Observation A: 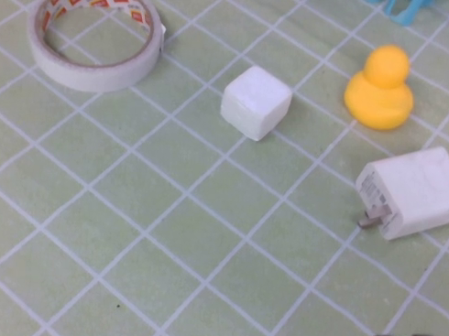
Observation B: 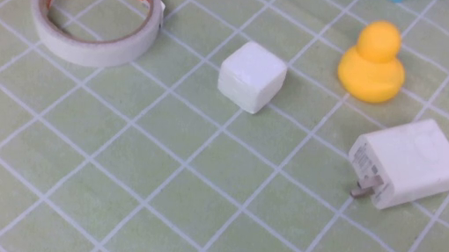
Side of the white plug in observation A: right.
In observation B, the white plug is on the right.
